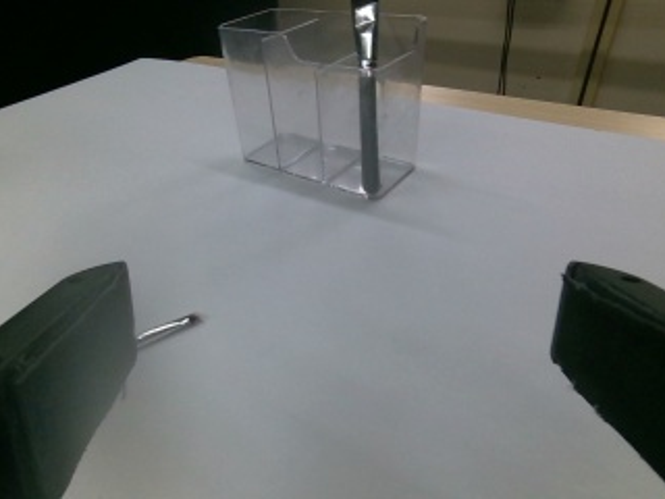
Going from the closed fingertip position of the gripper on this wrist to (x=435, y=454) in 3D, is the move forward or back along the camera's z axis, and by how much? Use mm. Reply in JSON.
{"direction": "forward", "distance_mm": 52}

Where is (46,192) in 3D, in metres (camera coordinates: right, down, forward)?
(-0.223, -0.045, 0.336)

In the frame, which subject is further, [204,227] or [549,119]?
[549,119]

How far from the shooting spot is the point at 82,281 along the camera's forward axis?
0.254 ft

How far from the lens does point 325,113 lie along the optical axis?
0.919 ft

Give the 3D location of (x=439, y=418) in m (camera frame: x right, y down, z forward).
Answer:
(0.041, 0.065, 0.176)

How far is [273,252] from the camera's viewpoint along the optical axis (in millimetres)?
263

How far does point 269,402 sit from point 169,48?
3.522ft

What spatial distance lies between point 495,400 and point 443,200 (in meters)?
0.146

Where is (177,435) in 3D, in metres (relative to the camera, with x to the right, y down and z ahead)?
(-0.061, 0.073, 0.174)

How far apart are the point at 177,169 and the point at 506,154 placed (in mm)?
251

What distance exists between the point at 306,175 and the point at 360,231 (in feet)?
0.240

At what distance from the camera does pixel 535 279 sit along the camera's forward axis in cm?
23.4

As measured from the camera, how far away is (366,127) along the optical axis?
0.269 meters

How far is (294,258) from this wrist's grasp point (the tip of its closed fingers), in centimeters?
14.6

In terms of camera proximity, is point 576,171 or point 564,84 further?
point 564,84

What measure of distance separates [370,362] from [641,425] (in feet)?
0.424

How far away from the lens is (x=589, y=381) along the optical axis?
8.4 cm

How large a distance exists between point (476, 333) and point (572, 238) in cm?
9.5

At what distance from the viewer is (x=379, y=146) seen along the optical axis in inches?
10.81

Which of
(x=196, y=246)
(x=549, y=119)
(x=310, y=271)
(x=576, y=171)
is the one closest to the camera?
(x=310, y=271)

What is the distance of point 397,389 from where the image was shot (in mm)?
187

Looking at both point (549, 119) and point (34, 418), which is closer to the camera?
point (34, 418)

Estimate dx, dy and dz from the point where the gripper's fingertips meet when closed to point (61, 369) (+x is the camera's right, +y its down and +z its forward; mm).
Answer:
(-41, 11, -49)

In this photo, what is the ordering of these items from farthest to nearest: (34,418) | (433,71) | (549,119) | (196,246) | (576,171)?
1. (433,71)
2. (549,119)
3. (576,171)
4. (196,246)
5. (34,418)

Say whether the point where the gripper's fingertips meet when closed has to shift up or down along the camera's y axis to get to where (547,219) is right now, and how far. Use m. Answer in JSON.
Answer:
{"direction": "up", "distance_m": 0.024}

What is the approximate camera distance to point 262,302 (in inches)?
9.05
